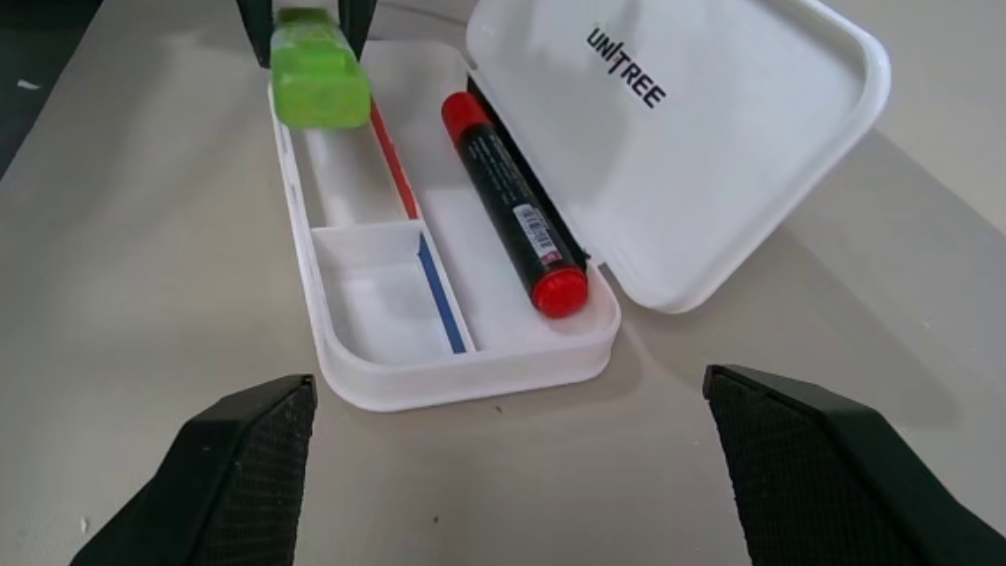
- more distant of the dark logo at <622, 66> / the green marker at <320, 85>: the dark logo
